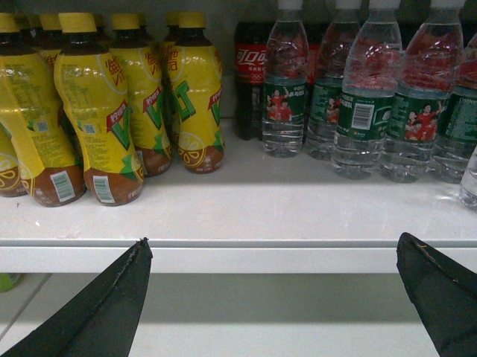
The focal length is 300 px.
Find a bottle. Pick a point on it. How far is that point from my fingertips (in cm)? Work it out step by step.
Where the fingertips would meet: at (271, 252), depth ≈ 10.0 cm
Bottle: at (433, 56), depth ≈ 33.4 cm
Ahead = object depth − fingertip depth = 33.4 − 10.0 = 23.4 cm
Right of the fingertips ≈ 20.3 cm
Down from the fingertips ≈ -16.8 cm
Distance = √(ahead² + right² + down²) = √(23.4² + 20.3² + (-16.8)²) = 35.2 cm
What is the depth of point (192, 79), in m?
0.360
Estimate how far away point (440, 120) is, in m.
0.369
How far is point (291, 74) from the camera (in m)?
0.415
